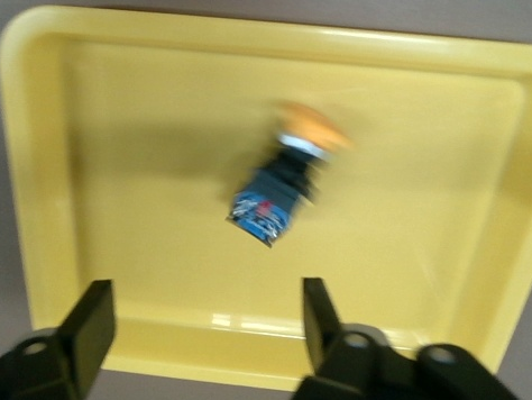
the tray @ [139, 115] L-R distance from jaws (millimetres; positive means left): +49
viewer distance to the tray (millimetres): 277
